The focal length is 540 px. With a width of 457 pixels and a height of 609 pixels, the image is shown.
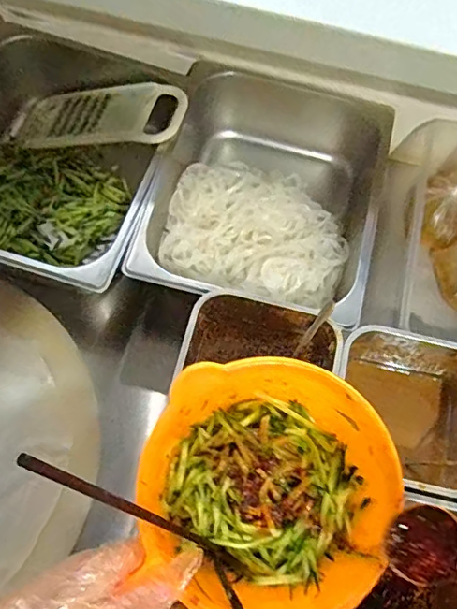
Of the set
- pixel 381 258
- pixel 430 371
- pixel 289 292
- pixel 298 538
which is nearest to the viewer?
pixel 298 538

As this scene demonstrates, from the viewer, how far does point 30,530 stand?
1.818 feet

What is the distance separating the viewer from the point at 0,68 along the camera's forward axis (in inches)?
29.68

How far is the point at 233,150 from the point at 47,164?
254mm

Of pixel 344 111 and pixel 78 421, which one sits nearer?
pixel 78 421

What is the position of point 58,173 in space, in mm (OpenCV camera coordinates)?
(-222, -170, 746)

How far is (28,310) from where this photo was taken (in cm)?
66.8

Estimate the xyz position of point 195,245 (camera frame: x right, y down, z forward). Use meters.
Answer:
(-0.039, -0.069, 0.668)

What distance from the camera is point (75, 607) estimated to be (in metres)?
0.305

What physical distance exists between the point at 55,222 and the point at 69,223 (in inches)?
0.71

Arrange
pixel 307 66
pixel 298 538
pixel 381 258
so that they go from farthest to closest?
pixel 381 258 > pixel 307 66 > pixel 298 538

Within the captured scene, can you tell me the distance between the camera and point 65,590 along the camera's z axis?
315 millimetres

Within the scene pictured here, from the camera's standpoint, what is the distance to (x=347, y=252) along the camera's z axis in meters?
0.687

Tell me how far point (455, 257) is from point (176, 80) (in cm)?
44.7

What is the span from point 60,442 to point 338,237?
1.360 ft

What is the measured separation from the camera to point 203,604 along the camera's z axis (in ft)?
1.131

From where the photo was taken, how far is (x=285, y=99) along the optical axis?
0.761 m

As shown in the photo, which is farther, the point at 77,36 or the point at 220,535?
the point at 77,36

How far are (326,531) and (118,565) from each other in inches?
6.23

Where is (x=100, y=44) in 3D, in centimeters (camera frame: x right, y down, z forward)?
(-16.5, -33.7, 75.2)

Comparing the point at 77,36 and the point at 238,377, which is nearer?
the point at 238,377

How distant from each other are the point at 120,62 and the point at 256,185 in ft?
0.901

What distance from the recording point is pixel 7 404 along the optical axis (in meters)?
0.610
